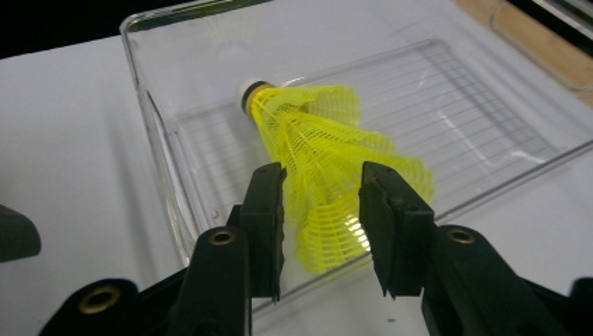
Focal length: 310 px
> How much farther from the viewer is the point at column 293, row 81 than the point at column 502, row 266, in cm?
18.5cm
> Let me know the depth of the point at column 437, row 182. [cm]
20.2cm
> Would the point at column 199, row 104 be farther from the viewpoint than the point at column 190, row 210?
Yes
